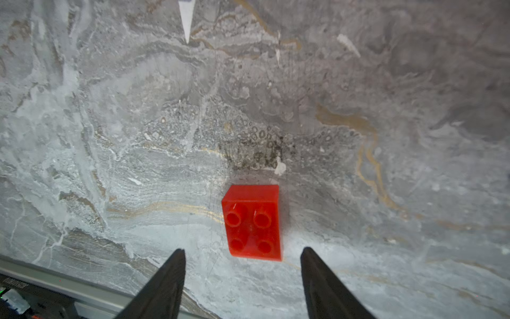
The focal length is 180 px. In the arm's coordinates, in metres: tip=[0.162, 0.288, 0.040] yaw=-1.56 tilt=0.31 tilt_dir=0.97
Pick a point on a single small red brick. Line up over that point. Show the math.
Single small red brick: at (252, 224)
Where the gripper would land: (251, 241)
Offset right in the image ~ 0.000 m
Offset up in the image ~ 0.011 m
Image right, in the arm's axes = (cos(yaw), sin(yaw)) = (cos(-1.56), sin(-1.56)) = (0.011, -1.000)
Image up, in the arm's axes = (-sin(yaw), cos(yaw)) = (1.000, 0.011)
Move = offset right * image right + offset up * image up = 0.000 * (0.011, -1.000) + 0.011 * (1.000, 0.011) = (0.011, 0.000) m
Goal = tip + move = (0.162, 0.288) + (0.011, 0.000) = (0.173, 0.288) m
Distance to move = sqrt(0.011**2 + 0.000**2) = 0.011 m
Lined up before the move (within 0.02 m)? 0.011 < 0.02, so yes
